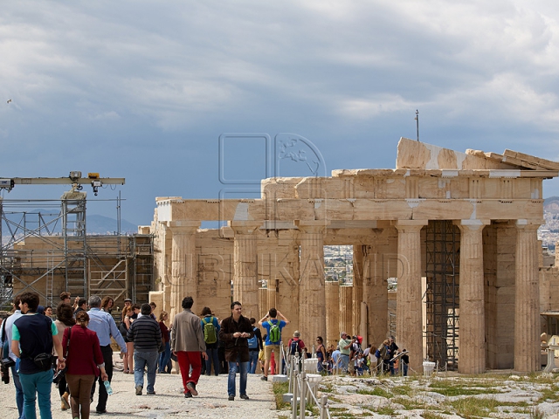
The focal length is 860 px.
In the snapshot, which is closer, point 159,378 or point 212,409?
point 212,409

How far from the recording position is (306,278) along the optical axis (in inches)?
1003

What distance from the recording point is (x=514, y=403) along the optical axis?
51.1 feet

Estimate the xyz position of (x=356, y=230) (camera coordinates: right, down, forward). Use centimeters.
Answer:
(279, 74, 3126)

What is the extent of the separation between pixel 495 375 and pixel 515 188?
21.2 feet

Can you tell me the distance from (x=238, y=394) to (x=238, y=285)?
974 centimetres

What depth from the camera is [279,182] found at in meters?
26.5

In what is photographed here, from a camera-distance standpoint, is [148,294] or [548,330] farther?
[548,330]

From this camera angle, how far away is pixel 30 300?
10343 millimetres

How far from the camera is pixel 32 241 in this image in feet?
113

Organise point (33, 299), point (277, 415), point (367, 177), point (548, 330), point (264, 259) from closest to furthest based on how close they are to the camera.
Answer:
point (33, 299) → point (277, 415) → point (367, 177) → point (264, 259) → point (548, 330)

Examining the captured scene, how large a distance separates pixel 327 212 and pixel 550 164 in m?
7.17

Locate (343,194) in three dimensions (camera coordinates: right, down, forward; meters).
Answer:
(1.90, -0.45, 25.59)

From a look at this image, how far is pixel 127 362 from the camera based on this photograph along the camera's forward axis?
60.0ft

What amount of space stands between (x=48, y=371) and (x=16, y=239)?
28.4m

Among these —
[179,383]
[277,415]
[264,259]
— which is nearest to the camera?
[277,415]

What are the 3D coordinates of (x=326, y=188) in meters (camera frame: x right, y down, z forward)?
(1.37, -0.60, 25.47)

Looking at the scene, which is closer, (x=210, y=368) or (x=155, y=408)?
(x=155, y=408)

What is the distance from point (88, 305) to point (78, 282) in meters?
20.7

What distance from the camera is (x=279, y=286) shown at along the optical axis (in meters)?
32.1

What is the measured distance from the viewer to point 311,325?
25399 millimetres

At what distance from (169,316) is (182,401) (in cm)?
1412

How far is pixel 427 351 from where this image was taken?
30011mm
